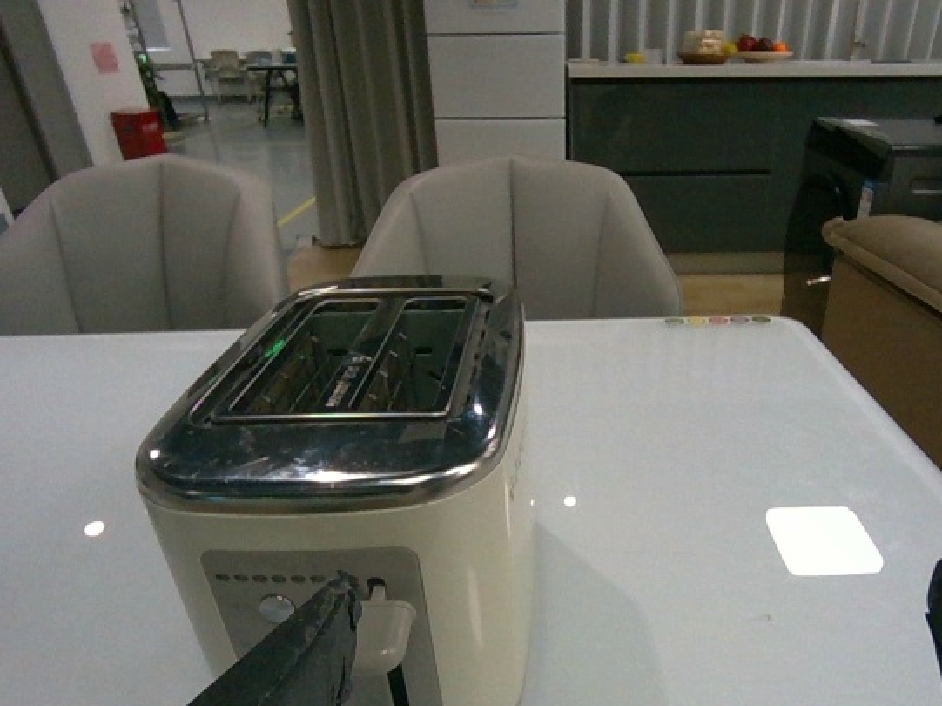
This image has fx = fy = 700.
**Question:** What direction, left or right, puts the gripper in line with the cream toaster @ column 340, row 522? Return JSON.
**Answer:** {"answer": "left"}

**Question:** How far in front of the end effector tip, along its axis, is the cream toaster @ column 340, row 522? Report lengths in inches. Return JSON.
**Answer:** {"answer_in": 4.9}

